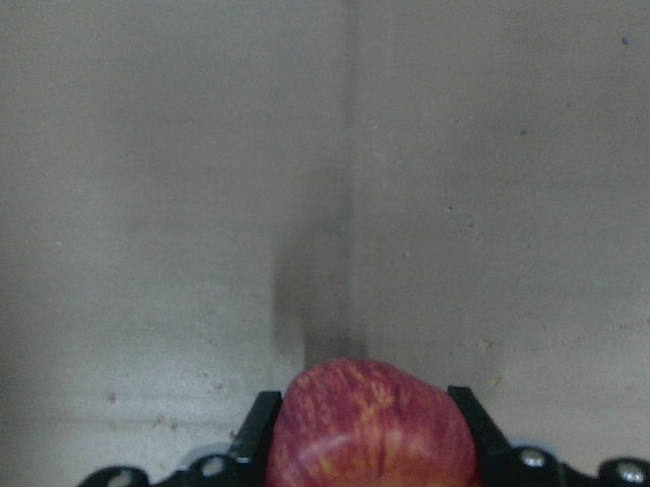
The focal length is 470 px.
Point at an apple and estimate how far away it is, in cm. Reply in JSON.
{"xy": [360, 423], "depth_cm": 11.9}
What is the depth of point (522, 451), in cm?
11.1
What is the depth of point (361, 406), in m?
0.12
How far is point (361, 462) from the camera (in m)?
0.11
